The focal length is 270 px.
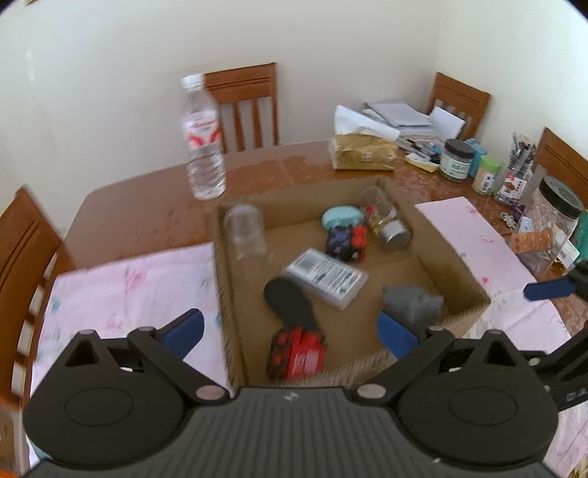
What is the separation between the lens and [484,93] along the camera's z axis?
34.58 inches

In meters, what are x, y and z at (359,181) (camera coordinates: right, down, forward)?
(0.101, -0.095, 0.383)

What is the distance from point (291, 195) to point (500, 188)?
0.46 meters

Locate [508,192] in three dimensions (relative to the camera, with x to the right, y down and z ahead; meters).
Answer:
(0.460, -0.114, 0.434)

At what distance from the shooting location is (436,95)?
1.18 meters

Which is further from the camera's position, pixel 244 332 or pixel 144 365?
pixel 244 332

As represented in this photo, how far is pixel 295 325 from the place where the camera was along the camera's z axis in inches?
10.40

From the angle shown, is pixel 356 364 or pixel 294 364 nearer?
pixel 356 364

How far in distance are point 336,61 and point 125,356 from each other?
138.1 cm

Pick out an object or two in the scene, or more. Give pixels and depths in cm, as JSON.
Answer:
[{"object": "cardboard box", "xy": [431, 231], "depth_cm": 29.9}, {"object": "bench", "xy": [139, 217], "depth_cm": 45.1}]

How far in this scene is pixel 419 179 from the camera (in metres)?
0.52

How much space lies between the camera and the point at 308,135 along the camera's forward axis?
131.7cm

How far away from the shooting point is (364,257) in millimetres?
347

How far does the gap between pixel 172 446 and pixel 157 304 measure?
1.019 feet

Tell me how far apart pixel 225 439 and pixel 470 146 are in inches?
26.00

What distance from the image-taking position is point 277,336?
0.790ft

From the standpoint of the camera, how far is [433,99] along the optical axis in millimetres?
1206
